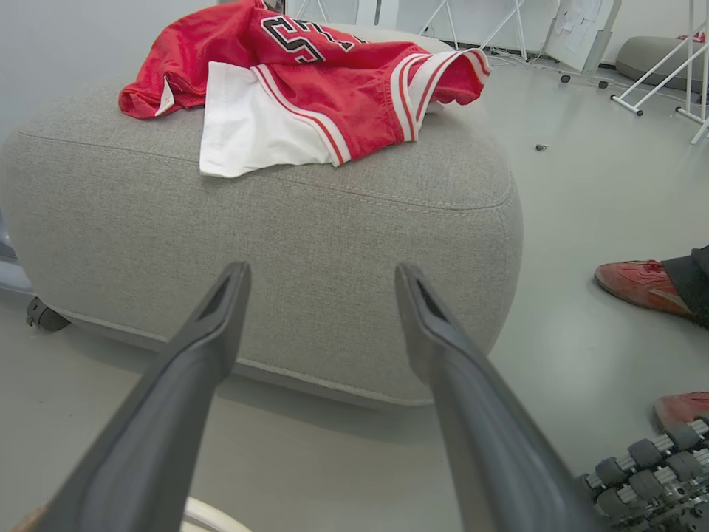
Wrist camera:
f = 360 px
distance from the white panel at (x=245, y=128) to the grey seat at (x=282, y=221) is roughly 9.4 centimetres
distance from the spot at pixel (x=25, y=176) to the spot at pixel (x=265, y=224) is roughly 25.2 centimetres
distance from the spot at pixel (x=668, y=482) to the spot at pixel (x=678, y=61) is roughly 384.0 centimetres
distance from the spot at pixel (x=261, y=162) to the spot at pixel (x=696, y=267) is roughly 82.2 centimetres
The spot at pixel (x=678, y=61) sits deeper in the scene than the grey seat at (x=282, y=221), by 259.3 centimetres.
In this photo, of the spot at pixel (x=541, y=357) and the white panel at (x=245, y=128), the one closer to the camera is the white panel at (x=245, y=128).
